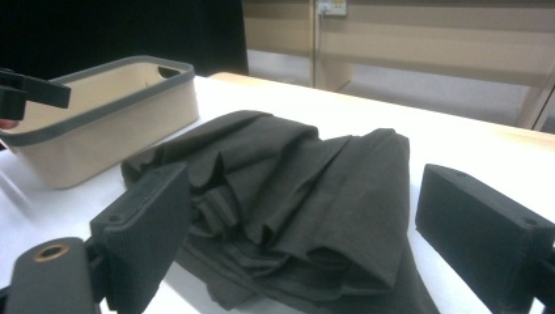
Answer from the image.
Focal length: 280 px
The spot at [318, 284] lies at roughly 19.7 centimeters from the camera.
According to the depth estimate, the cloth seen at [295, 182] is 27.8 centimeters from the camera.
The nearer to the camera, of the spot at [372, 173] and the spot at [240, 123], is the spot at [372, 173].
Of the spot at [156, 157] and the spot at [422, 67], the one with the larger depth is the spot at [422, 67].
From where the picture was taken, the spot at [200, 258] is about 23.0 centimeters away.
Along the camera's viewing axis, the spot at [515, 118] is 179.3 centimeters out.
